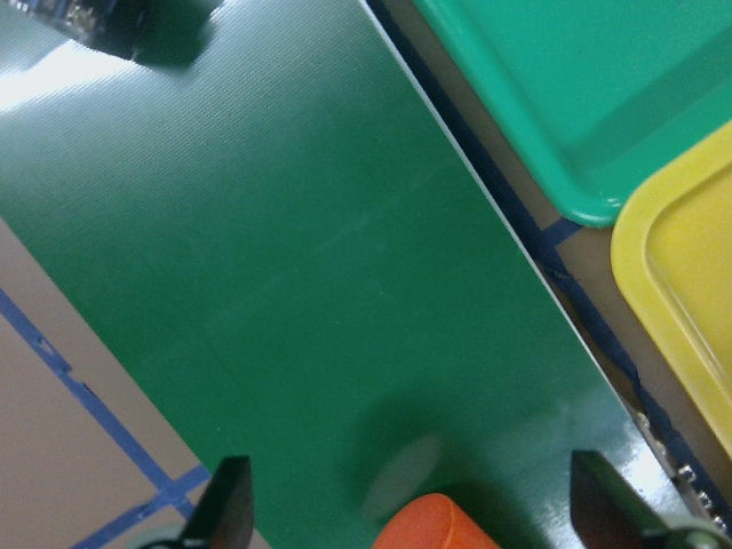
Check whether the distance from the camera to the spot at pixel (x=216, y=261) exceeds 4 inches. Yes.
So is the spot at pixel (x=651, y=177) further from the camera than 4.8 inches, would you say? Yes.
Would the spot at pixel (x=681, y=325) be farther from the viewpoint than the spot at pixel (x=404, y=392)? Yes.
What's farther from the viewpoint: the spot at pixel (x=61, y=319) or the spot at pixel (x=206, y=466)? The spot at pixel (x=61, y=319).
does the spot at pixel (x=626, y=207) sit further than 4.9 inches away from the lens Yes.
